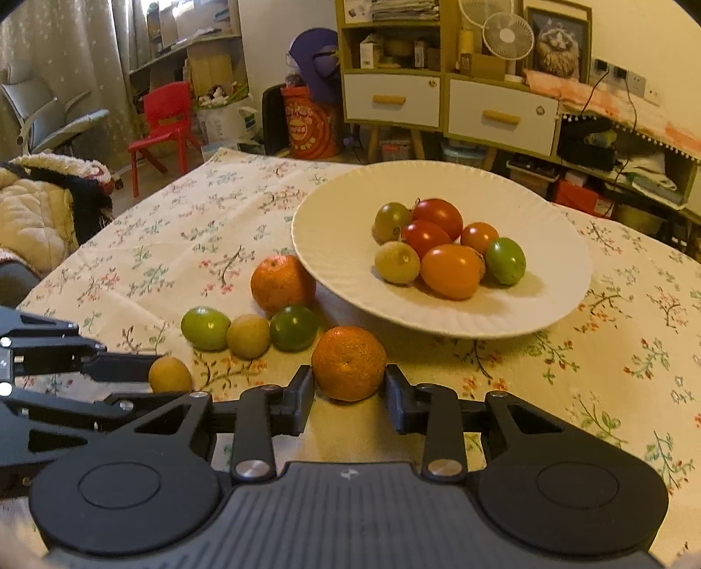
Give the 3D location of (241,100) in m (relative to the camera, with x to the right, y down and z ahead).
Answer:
(-0.541, -0.998, 1.362)

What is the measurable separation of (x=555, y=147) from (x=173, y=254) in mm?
1078

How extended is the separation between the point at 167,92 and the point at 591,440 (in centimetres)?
186.3

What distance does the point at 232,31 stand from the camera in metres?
1.262

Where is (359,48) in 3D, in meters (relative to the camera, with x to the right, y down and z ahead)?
(0.040, -0.941, 0.965)

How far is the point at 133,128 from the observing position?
166.1 centimetres

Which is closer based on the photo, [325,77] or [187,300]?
[187,300]

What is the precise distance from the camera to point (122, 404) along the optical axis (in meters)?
0.118

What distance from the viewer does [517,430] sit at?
65mm

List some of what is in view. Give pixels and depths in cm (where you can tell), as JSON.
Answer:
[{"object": "cushioned seat", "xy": [40, 210]}, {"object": "white plate", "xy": [342, 237], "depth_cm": 23.0}, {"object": "dark green fruit", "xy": [294, 328], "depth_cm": 18.1}, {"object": "light green fruit", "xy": [205, 328], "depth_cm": 18.6}, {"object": "tan fruit", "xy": [248, 336], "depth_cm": 18.2}, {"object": "red chair", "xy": [164, 118], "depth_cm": 130.3}]

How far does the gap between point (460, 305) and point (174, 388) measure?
16.9 cm

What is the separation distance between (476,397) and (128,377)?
19.6 centimetres

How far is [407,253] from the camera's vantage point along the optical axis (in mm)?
190

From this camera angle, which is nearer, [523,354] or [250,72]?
[523,354]

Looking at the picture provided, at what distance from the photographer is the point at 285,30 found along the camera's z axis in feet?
3.903

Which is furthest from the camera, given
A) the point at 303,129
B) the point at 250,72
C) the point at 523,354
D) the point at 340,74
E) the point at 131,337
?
the point at 250,72

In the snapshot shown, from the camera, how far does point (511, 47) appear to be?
753mm

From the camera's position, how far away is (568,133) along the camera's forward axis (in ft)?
2.463
